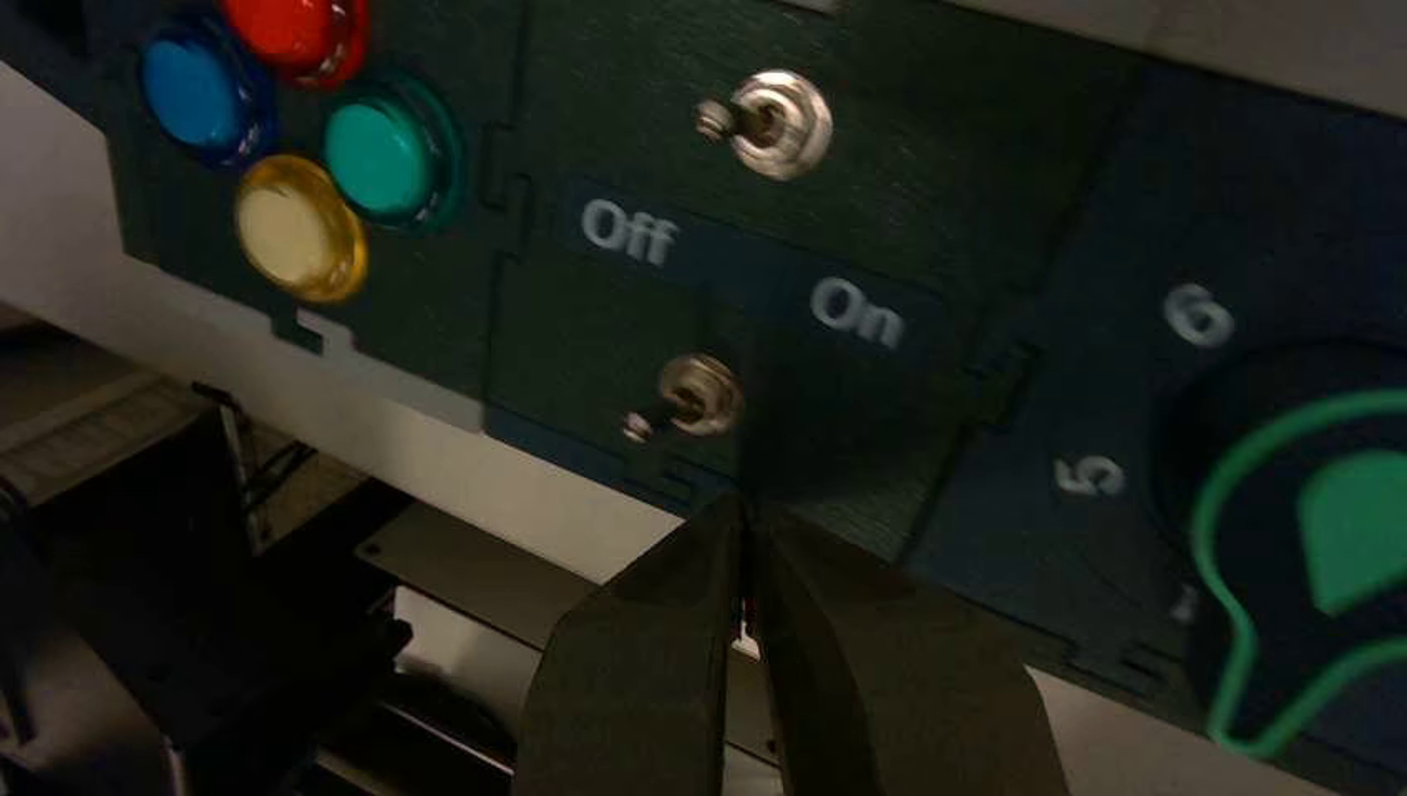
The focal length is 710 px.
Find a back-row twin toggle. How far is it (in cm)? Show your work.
Pixel: (772, 121)
Edge pixels: (736, 91), (822, 158)
Apparent size = sqrt((822 - 736)^2 + (158 - 91)^2) = 109 px
True size ≈ 1.9 cm
Depth = focal length * true size / apparent size = 710 * 1.9 / 109 = 12.4 cm
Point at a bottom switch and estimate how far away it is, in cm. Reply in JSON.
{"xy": [694, 400], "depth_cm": 14.5}
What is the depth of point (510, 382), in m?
0.16
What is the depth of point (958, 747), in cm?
6.9
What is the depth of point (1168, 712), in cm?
14.0
